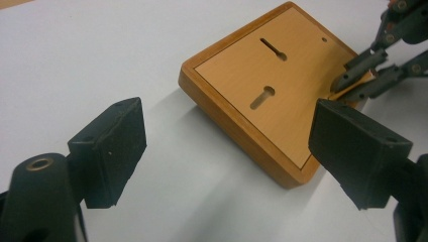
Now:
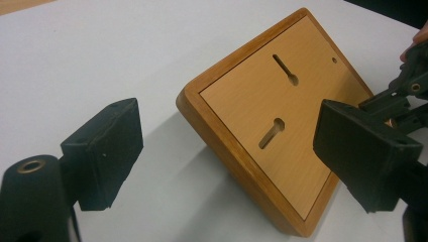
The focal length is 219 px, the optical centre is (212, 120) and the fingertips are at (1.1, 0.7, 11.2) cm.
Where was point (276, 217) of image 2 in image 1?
[273, 169]
